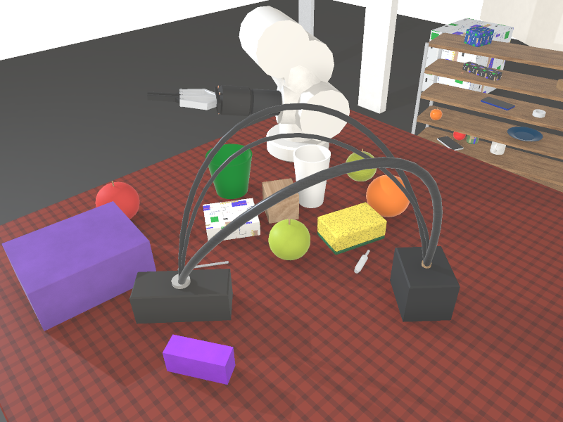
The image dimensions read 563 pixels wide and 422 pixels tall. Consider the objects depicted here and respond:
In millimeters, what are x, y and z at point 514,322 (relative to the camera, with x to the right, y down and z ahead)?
(315, 151, 651)

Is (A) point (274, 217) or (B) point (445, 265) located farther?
(A) point (274, 217)

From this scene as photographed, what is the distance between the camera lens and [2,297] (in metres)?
0.706

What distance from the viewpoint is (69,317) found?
668 mm

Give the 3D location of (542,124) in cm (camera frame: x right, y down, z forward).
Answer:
(122.1, -40.2, 224.6)

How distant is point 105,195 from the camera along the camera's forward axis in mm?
808

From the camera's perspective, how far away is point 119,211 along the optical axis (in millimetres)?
754

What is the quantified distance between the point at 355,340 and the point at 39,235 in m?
0.478

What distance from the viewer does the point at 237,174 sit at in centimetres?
86.4

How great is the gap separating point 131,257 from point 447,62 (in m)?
2.320

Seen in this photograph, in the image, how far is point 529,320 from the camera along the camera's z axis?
2.145 ft

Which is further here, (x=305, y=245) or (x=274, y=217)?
(x=274, y=217)

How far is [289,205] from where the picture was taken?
0.825 m

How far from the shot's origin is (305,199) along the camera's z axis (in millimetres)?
864

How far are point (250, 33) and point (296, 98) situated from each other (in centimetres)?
14.4

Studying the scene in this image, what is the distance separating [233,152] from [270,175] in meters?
0.095

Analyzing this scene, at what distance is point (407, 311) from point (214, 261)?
304mm

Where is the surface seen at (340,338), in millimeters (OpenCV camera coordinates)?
(78, 168, 634)

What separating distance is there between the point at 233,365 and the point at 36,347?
0.264 meters

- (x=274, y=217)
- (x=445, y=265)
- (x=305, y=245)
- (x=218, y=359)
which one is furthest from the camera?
(x=274, y=217)

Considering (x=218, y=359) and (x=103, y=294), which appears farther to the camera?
(x=103, y=294)

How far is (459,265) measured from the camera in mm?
745

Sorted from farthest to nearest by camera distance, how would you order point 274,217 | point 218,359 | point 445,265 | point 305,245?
point 274,217, point 305,245, point 445,265, point 218,359
